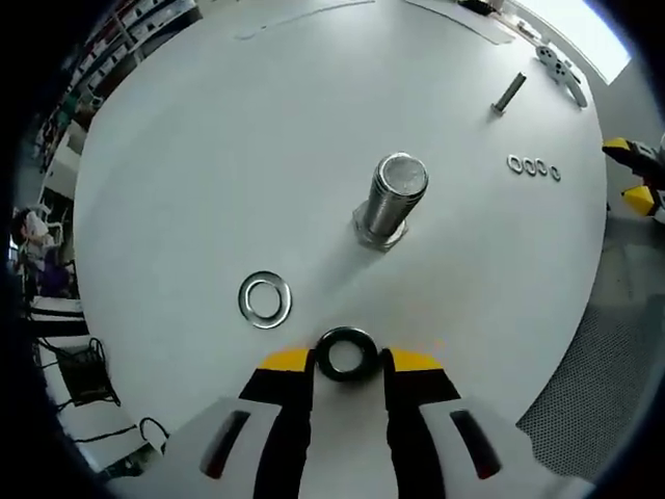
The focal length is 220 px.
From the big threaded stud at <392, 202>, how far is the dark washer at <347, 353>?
approx. 95 millimeters
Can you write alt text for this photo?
A gripper holds a dark ring above a white table with bolts and washers on it.
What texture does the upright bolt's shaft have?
The shaft has ridged screw threads.
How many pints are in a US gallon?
There are 8 pints in a US gallon.
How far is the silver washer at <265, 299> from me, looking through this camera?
approx. 130 millimeters
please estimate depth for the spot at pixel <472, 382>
approx. 118 millimeters
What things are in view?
Bolts, washers, a white table, gripper fingers
